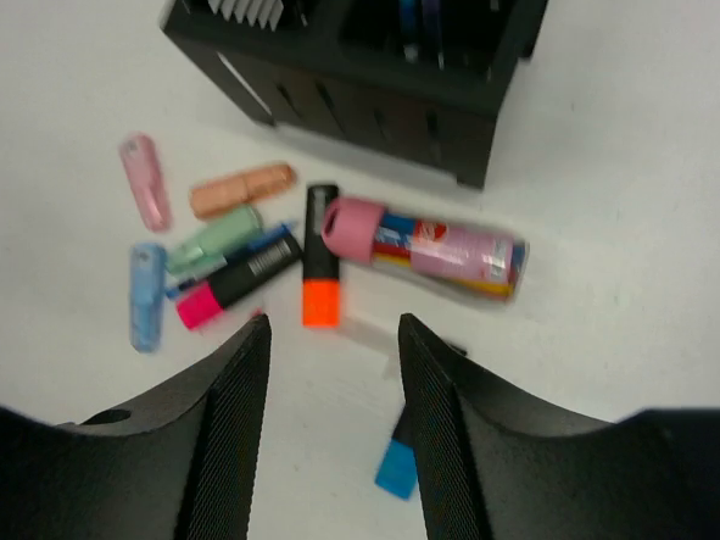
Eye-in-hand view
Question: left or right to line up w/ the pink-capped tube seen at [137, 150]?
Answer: left

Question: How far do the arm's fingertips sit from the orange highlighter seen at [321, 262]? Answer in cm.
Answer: around 19.1 cm

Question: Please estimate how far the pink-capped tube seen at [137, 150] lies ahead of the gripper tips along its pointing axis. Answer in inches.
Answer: around 9.2 in

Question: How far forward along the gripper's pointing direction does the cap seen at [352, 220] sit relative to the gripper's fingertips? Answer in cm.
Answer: around 13.5 cm

